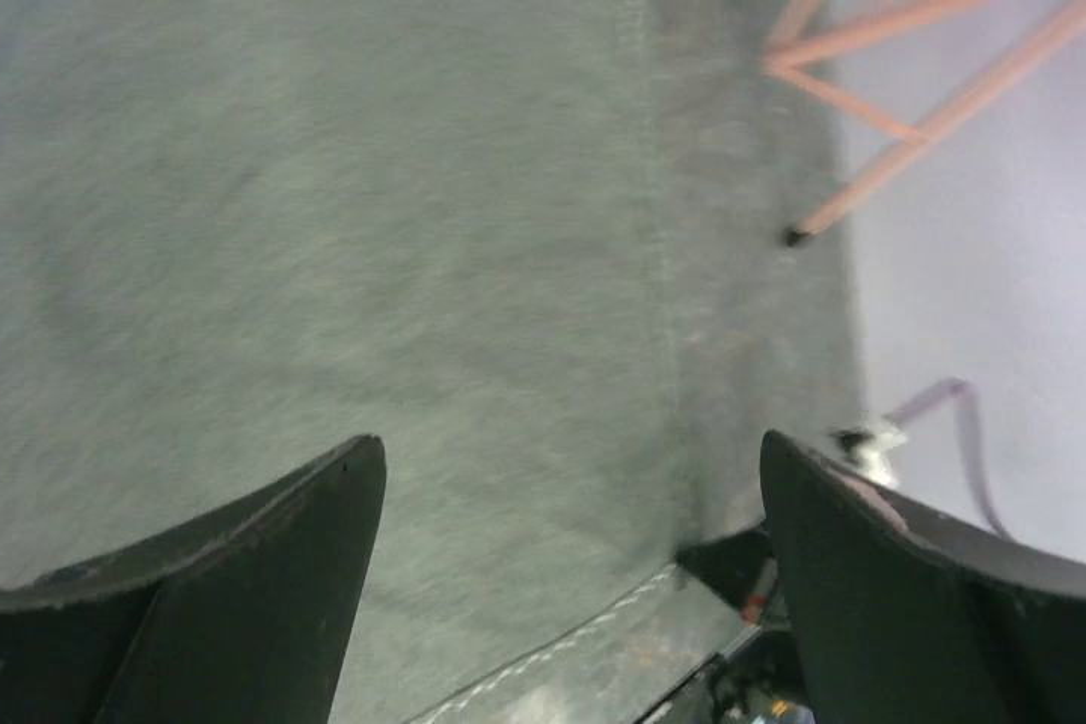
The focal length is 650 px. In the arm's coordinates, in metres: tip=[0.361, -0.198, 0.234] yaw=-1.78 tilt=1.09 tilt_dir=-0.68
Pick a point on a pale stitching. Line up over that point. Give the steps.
Pale stitching: at (516, 670)
Where the gripper would land: (267, 413)
Gap right in the picture ≈ 0.157 m
Gap up in the picture ≈ -0.174 m
Picture right, in the arm's axes = (cos(yaw), sin(yaw)) = (cos(-1.78), sin(-1.78)) = (-0.208, -0.978)
Picture up, in the arm's axes = (-sin(yaw), cos(yaw)) = (0.978, -0.208)
Move = gap right × picture right + gap up × picture up = 0.157 × (-0.208, -0.978) + (-0.174) × (0.978, -0.208) = (-0.203, -0.117) m
Goal = tip + move = (0.361, -0.198) + (-0.203, -0.117) = (0.158, -0.315) m
Distance to move = √((-0.203)² + (-0.117)²) = 0.234 m
Lined up to begin with (within 0.02 m)? 0.234 ≥ 0.02, so no
